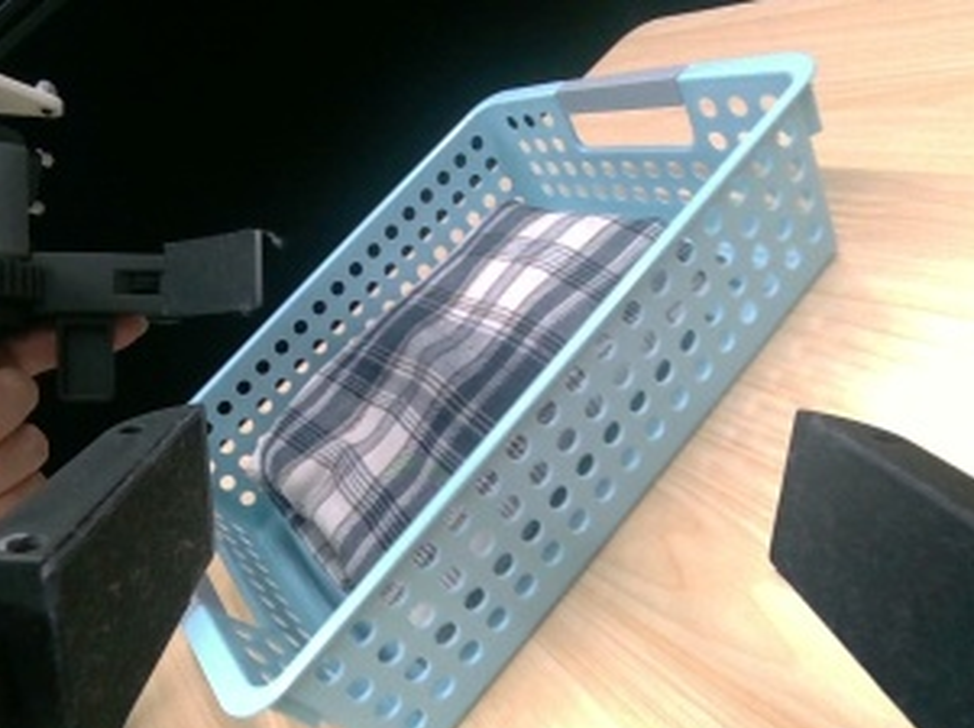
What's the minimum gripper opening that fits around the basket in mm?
299

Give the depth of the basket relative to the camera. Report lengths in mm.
221

